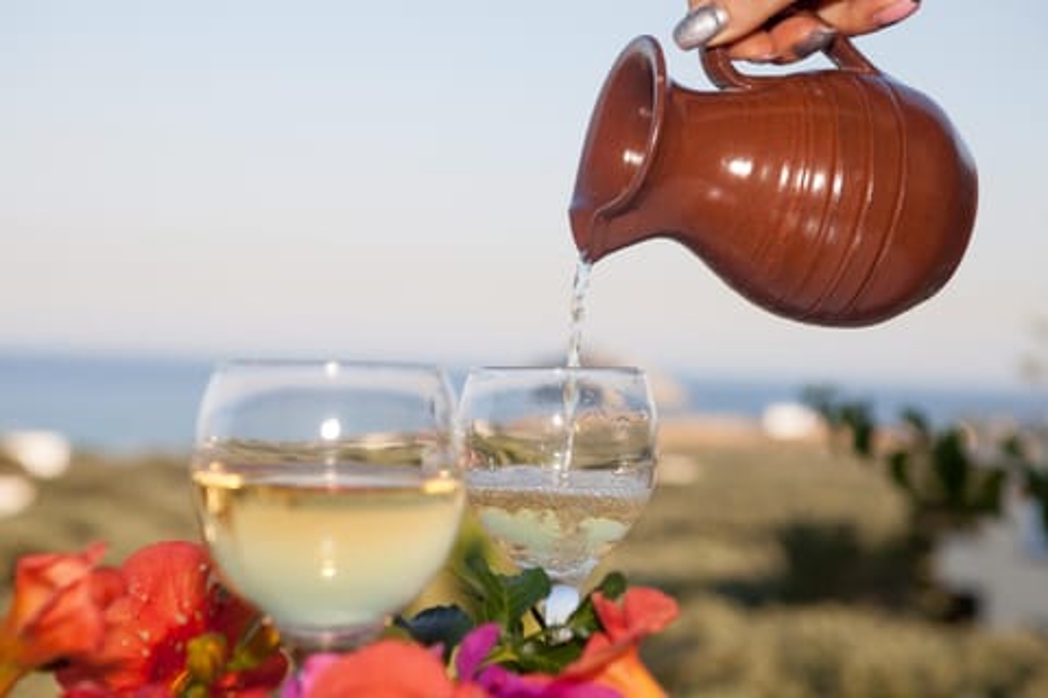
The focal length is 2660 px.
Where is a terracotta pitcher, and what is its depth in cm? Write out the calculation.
Position in the image: (780, 182)
Edge pixels: (588, 142), (972, 221)
Size in pixels = sqrt((972 - 588)**2 + (221 - 142)**2) = 392 px
Real size ~ 14.6 cm
Depth = focal length * real size / size in pixels = 2660 * 14.6 / 392 = 99.1 cm
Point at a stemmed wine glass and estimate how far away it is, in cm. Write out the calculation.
Position in the image: (328, 491)
Edge pixels: (317, 363), (341, 648)
Size in pixels = sqrt((341 - 317)**2 + (648 - 363)**2) = 286 px
Real size ~ 7.6 cm
Depth = focal length * real size / size in pixels = 2660 * 7.6 / 286 = 70.7 cm
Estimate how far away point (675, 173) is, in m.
0.960
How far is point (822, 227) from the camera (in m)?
0.978
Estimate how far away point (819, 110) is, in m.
0.984
